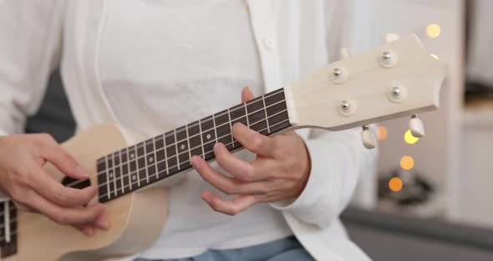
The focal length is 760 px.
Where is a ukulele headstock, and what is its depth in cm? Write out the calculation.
Position in the image: (370, 88)
Edges: (288, 110), (445, 69)
Size in pixels = √((445 − 288)² + (110 − 69)²) = 162 px
Physical size ≈ 15.0 cm
Depth = focal length × physical size / size in pixels = 760 × 15.0 / 162 = 70.4 cm
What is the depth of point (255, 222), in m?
0.886
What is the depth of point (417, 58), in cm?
68.7
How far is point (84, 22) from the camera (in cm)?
92.6
